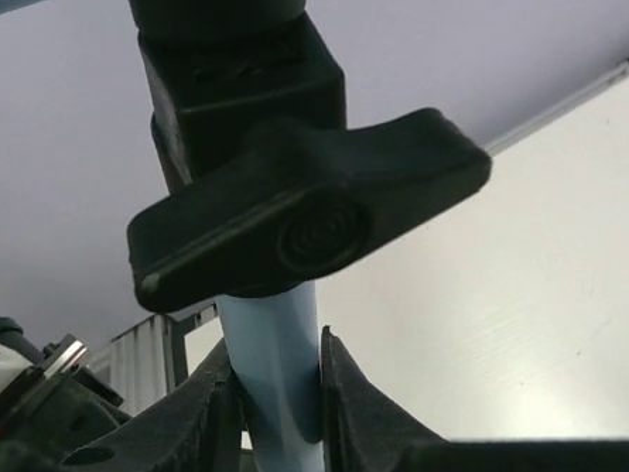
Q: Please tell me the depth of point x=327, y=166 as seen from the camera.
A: Point x=327, y=166 sits about 3.1 inches away.
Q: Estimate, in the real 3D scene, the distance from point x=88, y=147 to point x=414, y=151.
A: Somewhere around 23.0 inches.
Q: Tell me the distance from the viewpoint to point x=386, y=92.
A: 25.6 inches from the camera.
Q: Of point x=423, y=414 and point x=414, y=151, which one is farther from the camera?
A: It would be point x=423, y=414.
